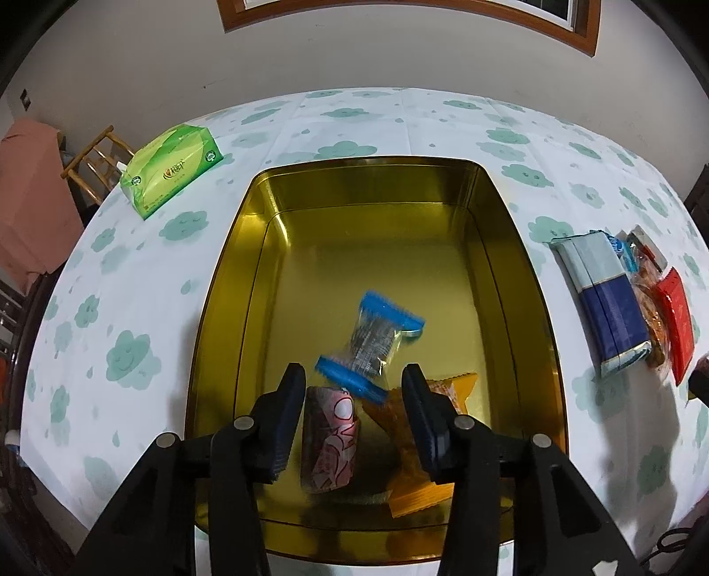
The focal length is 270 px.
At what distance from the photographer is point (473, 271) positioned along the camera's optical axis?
183 millimetres

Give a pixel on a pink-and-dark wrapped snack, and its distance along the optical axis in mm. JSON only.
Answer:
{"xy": [330, 438], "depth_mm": 109}

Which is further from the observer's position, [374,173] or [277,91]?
[277,91]

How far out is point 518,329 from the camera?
0.140m

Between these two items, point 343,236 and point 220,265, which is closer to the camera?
point 220,265

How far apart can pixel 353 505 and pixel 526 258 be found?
16.4cm

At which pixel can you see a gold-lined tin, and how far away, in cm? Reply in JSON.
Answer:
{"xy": [500, 248], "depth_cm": 15.9}

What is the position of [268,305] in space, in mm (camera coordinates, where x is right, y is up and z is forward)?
(-58, -3, 182)

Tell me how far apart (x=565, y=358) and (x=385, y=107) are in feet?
1.278

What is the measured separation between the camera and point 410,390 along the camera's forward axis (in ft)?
0.307

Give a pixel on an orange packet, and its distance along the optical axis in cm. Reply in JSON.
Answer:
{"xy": [416, 483], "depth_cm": 10.1}

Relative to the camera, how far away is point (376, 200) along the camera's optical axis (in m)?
0.212

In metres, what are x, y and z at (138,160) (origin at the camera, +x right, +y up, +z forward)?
(-0.270, 0.177, 0.229)

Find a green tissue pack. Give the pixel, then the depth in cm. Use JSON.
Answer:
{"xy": [175, 171], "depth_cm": 25.0}

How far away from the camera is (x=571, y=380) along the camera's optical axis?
0.136 m

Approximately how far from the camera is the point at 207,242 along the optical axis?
22.1cm

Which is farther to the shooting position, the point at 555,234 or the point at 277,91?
the point at 277,91

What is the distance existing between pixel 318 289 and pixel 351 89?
1.427 feet

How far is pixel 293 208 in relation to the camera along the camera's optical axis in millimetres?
215

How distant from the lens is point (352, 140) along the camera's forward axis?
0.282m

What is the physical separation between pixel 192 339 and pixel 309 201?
14.1cm
